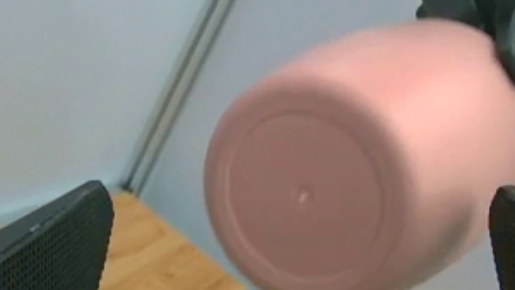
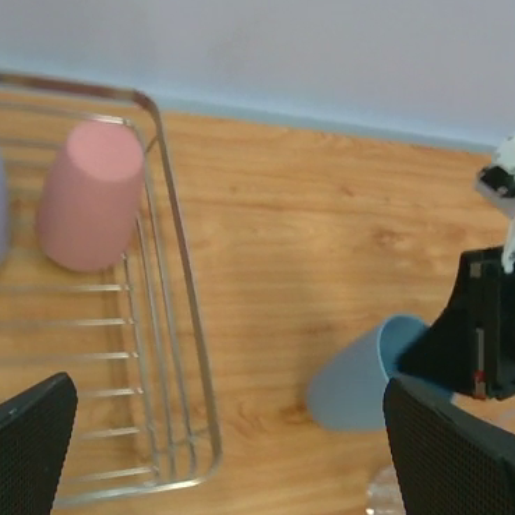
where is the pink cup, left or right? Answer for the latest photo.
left
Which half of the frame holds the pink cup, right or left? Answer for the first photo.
right
